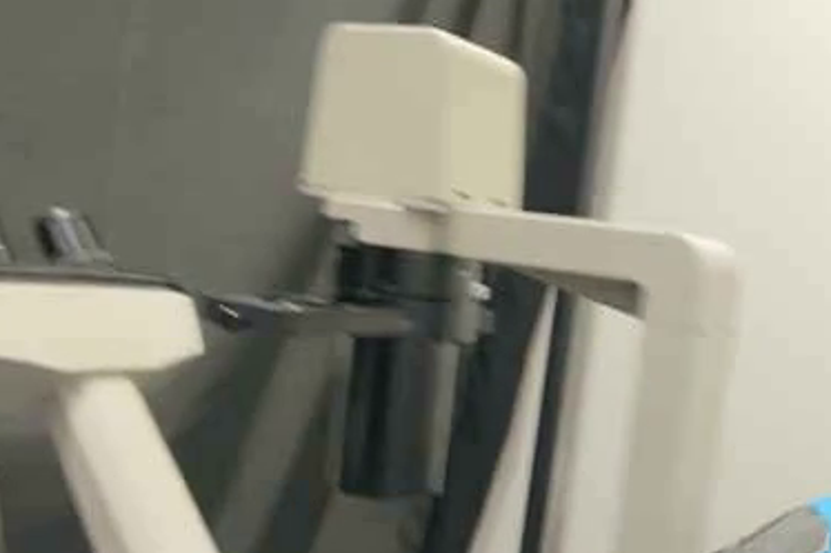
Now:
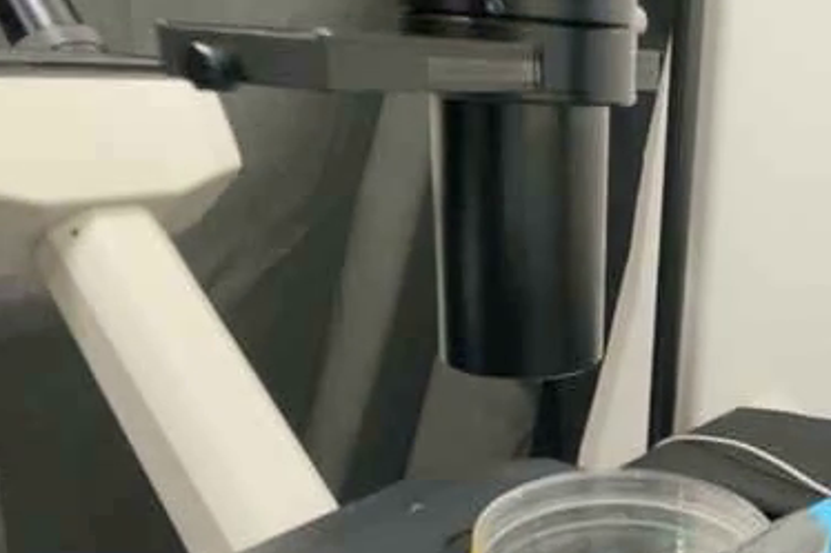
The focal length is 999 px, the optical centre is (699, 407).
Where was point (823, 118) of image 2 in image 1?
hidden
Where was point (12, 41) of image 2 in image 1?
[50, 258]
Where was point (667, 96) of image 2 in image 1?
[552, 310]
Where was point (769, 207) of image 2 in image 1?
[630, 404]
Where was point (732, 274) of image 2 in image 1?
[597, 457]
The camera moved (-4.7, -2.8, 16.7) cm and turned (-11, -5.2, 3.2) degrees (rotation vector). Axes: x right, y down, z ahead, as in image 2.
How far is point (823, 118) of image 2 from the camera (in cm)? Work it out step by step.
Match in image 1: hidden, so can't triangulate
Depth ≈ 87.3 cm
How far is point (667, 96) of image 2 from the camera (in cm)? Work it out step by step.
Match in image 1: (552, 310)
Lens distortion: small
Without the rotation = (552, 310) rotated by (11, 5.2, -3.2) degrees = (629, 118)
Shift in x = 629 - 667 = -38 px
Pixels from centre = 629 - 699 = -70 px
Depth = (focal length · move right - pixels from centre · move ahead) / shift = (999 · (-4.7) - (-70) · 16.7) / (-38) = (-4695.3 - (-1169)) / (-38) = -3526.3 / (-38) = 92.8 cm
